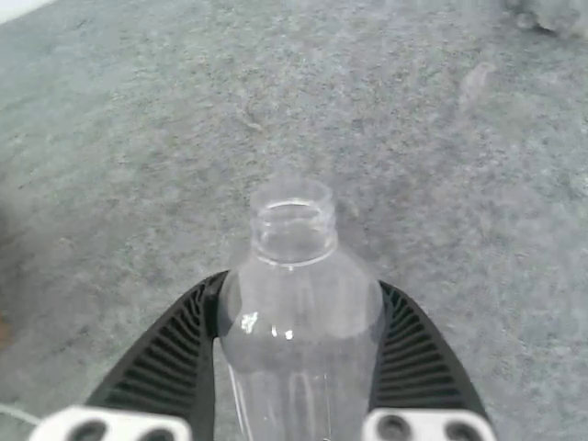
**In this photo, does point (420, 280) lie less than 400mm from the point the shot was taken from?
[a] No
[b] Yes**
b

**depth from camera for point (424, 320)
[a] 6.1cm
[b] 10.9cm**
b

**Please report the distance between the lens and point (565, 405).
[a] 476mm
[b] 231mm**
b

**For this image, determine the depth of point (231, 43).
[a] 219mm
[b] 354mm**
b

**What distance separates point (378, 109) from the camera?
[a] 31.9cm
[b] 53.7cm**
a

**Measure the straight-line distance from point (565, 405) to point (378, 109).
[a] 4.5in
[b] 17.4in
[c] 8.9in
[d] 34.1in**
c

